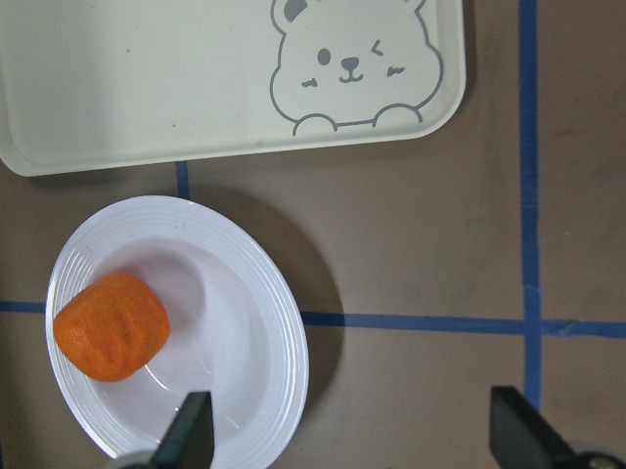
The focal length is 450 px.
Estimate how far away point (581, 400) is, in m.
0.279
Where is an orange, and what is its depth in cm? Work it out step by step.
Pixel: (113, 326)
Edges: (83, 290), (141, 366)
Size in the image = √((141 - 83)² + (366 - 290)²) = 96 px
True size ≈ 6.7 cm
Depth = focal length × true size / size in the image = 450 × 6.7 / 96 = 31.4 cm
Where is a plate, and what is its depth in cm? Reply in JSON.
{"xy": [236, 346], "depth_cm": 34.2}
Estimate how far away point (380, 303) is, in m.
0.310
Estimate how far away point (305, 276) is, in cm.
32.3
